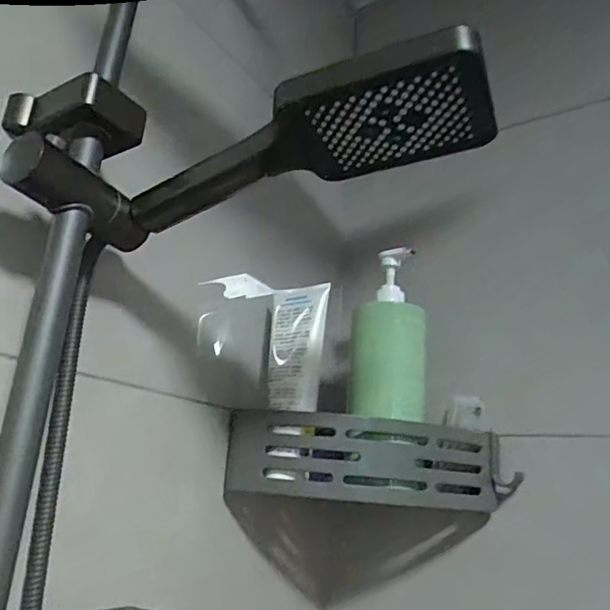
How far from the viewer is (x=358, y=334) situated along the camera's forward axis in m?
0.628

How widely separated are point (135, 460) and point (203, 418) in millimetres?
76

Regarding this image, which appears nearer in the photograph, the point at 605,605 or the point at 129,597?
the point at 129,597

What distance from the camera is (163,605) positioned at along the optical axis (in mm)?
536

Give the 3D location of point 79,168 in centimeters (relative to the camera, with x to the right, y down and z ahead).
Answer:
(-15.9, -9.6, 39.8)

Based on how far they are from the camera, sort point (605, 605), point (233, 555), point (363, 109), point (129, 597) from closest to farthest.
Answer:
point (363, 109)
point (129, 597)
point (233, 555)
point (605, 605)

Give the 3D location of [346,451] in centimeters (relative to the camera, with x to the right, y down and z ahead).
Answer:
(4.1, 14.4, 55.4)

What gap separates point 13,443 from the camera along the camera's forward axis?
1.114ft

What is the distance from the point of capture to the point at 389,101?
0.348m

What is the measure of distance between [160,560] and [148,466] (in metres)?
0.090

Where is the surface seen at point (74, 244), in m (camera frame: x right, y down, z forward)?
(-0.158, -0.041, 0.386)

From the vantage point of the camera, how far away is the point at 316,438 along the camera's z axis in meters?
0.564

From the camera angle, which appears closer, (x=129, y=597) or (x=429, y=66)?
(x=429, y=66)

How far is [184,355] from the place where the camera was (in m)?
0.565

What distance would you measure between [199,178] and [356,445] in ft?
0.978

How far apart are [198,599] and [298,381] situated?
0.233 meters

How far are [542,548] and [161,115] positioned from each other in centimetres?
74.7

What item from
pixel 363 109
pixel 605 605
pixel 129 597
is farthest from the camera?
pixel 605 605

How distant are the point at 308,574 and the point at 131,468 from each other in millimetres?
288

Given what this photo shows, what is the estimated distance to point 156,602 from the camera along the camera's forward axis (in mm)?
535

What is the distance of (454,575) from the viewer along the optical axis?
89.1cm

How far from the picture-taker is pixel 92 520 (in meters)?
0.530

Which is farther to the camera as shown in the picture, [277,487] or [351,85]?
[277,487]
